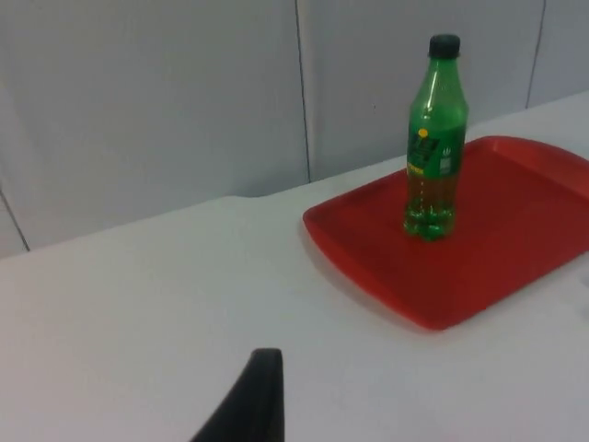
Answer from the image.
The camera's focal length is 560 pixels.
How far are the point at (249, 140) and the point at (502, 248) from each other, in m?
0.354
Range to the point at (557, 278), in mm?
627
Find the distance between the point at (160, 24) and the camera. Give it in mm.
643
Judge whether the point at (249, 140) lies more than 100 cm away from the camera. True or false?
False.
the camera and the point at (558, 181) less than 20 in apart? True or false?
False.
